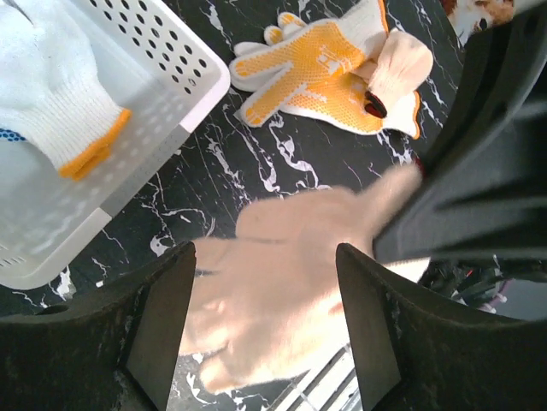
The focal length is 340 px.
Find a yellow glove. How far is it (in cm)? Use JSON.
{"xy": [329, 47], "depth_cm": 39.3}
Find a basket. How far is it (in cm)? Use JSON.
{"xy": [158, 70], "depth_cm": 30.4}
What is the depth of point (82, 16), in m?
0.30
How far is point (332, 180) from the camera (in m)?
0.40
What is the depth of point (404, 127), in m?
0.43
